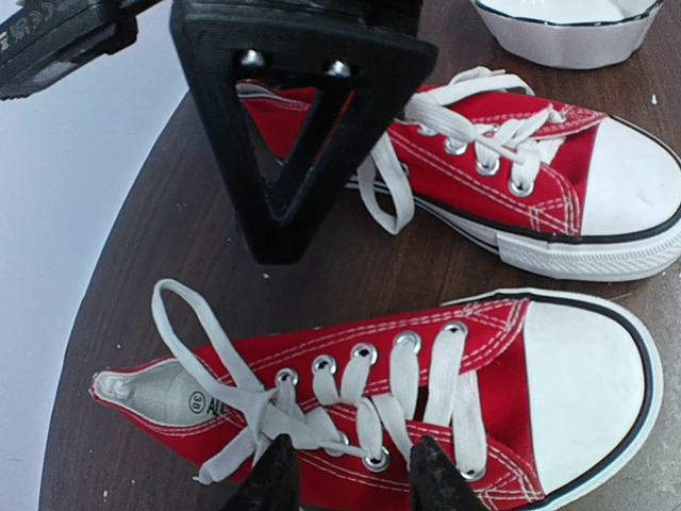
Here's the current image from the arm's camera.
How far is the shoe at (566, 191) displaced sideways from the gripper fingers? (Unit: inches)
To be in line with the shoe at (566, 191), the fingertips should slide 3.1 inches right.

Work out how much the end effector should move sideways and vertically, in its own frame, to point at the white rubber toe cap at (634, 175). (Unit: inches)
The sideways and vertical offset from the gripper's axis to the white rubber toe cap at (634, 175) is 4.2 inches right and 3.0 inches up.

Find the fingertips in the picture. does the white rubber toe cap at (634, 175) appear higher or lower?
In the picture, the white rubber toe cap at (634, 175) appears higher than the fingertips.

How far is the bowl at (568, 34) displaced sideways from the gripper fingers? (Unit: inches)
To be in line with the bowl at (568, 34), the fingertips should slide 4.8 inches right.

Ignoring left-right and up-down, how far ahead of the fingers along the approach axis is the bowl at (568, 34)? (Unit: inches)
Moving straight along its axis, the tool tip reaches the level of the bowl at (568, 34) after 5.1 inches.

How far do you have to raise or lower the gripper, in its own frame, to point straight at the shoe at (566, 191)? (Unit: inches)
The TCP, moving up or down in the end effector's frame to center on the shoe at (566, 191), needs to go 2.6 inches up.

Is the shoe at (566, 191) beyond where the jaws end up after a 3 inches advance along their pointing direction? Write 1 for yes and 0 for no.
0

